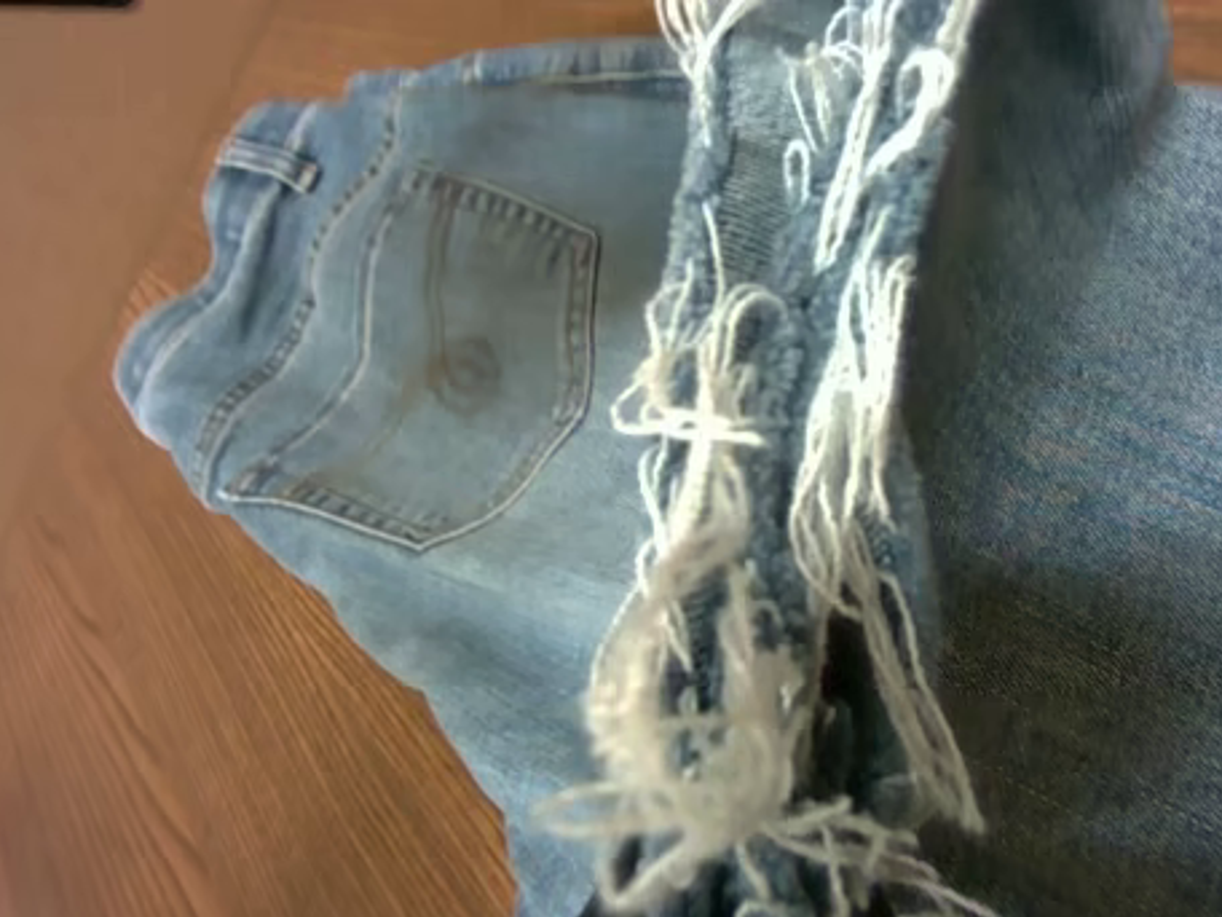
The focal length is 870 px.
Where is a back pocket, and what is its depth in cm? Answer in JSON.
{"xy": [432, 438], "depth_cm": 27.9}
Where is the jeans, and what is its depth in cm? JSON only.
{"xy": [1212, 494], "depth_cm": 16.2}
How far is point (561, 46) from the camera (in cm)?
31.4
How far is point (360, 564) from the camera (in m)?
0.277
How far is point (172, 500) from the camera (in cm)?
43.4
